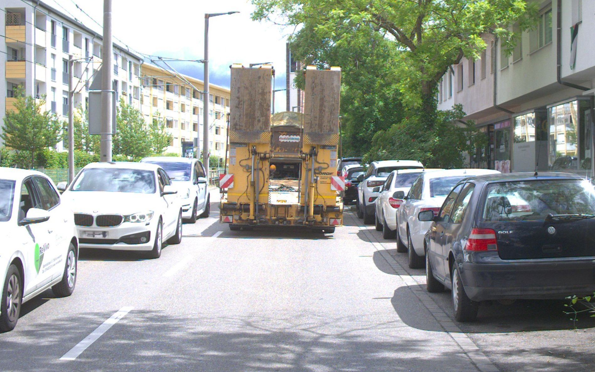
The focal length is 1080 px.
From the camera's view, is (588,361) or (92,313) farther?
(92,313)

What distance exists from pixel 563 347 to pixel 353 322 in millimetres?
2219

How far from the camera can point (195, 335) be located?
31.8 feet

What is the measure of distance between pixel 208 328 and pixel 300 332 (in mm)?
866

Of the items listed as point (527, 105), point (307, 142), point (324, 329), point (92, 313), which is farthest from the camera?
point (527, 105)

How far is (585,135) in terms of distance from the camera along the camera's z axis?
3425 centimetres

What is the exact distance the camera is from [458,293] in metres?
11.3

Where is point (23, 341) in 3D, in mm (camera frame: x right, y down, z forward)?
(-2354, 1324, 9264)

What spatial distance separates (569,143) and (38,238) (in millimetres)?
26477

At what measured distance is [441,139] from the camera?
33007mm

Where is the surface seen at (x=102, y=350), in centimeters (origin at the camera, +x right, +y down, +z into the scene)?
(-159, 133, 878)

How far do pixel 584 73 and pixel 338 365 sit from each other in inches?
858

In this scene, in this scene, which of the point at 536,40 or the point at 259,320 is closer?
the point at 259,320

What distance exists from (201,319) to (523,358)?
3.38 m

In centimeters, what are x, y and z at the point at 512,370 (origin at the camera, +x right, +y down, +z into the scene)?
(169, 143, 845)

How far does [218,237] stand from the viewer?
22045mm

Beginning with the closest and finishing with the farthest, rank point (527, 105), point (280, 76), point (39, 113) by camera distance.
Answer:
1. point (280, 76)
2. point (527, 105)
3. point (39, 113)

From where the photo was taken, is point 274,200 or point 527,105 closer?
point 274,200

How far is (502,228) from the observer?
399 inches

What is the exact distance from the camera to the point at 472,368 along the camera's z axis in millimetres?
8390

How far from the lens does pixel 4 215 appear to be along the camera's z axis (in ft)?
32.9

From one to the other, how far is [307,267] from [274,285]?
8.36 ft

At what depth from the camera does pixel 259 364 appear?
8.45m
